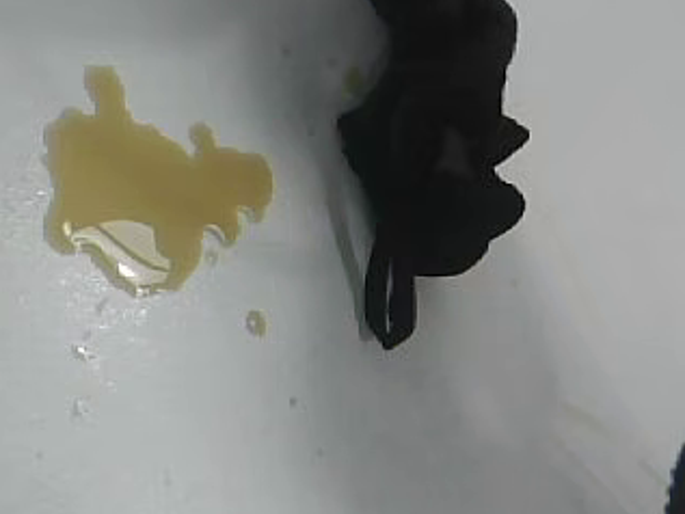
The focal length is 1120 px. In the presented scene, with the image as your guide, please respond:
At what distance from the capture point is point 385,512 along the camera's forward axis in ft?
1.217

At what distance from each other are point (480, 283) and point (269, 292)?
0.108 m

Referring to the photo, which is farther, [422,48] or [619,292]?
[619,292]

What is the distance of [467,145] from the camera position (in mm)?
355

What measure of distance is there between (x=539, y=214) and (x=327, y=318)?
12.9cm

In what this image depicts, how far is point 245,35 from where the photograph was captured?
1.115 feet

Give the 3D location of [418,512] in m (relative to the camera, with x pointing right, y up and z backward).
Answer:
(0.026, -0.091, -0.383)

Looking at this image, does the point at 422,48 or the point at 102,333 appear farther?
the point at 422,48

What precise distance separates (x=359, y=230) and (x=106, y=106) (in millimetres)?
106

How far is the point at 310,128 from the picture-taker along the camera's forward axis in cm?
35.7

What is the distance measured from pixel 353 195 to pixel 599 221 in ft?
0.500

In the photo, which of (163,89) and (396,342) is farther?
(396,342)

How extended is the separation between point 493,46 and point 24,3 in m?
0.156

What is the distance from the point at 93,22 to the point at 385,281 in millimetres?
132

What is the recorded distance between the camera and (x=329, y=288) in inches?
14.13

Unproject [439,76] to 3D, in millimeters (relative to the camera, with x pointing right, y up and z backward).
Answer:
(32, 60, -357)

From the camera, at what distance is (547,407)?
44.1 cm

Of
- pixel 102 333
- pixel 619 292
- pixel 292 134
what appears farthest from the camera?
pixel 619 292

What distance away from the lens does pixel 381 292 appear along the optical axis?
367 mm

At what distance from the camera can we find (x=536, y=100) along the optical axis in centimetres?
45.0

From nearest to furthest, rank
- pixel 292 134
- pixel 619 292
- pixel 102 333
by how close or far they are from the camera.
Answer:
pixel 102 333
pixel 292 134
pixel 619 292

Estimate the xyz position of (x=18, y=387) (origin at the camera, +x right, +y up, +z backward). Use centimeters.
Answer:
(-8.5, -3.4, -27.6)

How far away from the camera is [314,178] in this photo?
0.357 meters
